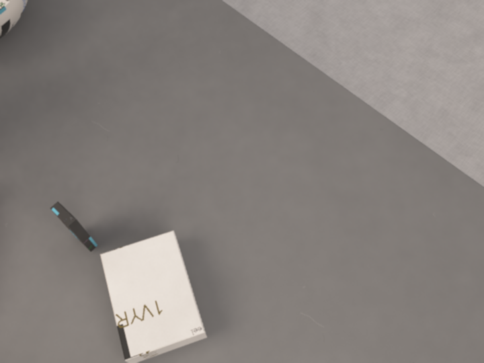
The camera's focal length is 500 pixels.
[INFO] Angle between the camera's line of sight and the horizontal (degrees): 64
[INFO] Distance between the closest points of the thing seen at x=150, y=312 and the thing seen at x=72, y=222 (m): 0.016
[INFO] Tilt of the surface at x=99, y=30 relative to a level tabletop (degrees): 0
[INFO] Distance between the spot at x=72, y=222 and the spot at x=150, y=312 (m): 0.082
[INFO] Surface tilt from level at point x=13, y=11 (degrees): 74
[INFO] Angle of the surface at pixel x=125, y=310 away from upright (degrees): 90
